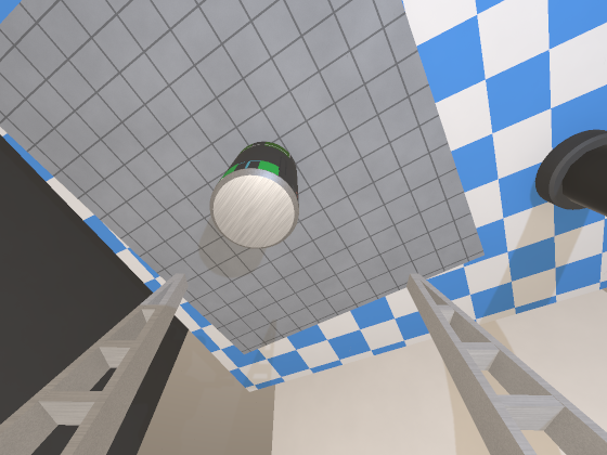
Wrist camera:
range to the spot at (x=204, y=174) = 305 millimetres
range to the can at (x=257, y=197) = 205 millimetres
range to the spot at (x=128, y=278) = 664 millimetres
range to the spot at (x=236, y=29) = 238 millimetres
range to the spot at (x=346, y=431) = 524 millimetres
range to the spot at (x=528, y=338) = 524 millimetres
